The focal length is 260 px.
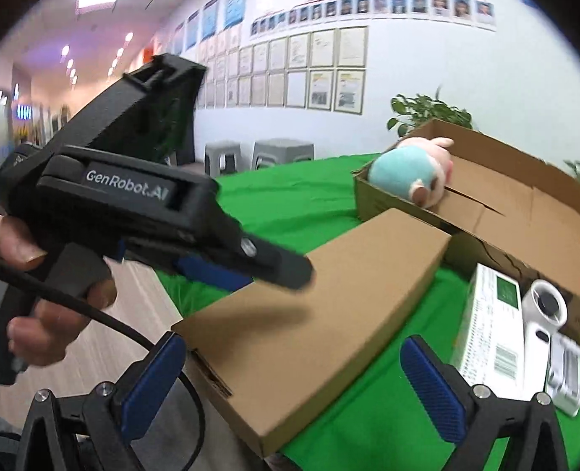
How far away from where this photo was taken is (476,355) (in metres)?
0.136

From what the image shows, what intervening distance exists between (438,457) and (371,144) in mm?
1651

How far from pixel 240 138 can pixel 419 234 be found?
2611 mm

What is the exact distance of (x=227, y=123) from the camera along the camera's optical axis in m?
2.656

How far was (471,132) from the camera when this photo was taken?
442 millimetres

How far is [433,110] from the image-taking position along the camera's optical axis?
3.338 feet

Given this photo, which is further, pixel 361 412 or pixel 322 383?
pixel 361 412

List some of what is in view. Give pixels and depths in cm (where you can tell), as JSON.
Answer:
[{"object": "large open shallow cardboard box", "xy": [575, 237]}, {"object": "white packaged box", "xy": [495, 338], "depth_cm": 14.6}]

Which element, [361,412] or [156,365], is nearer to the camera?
[156,365]

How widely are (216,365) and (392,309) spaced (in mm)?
111

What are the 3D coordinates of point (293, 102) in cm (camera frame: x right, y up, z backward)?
(2.7, 105.8, -188.5)

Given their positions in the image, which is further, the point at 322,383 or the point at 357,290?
the point at 357,290

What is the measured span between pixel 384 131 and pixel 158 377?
5.381 feet

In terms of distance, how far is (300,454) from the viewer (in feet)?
0.378

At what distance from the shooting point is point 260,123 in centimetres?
224.7

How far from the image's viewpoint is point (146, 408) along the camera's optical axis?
0.064 m

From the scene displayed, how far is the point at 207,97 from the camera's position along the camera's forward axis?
285.8cm

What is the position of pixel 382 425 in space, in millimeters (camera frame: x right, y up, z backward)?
(61, -121, -128)
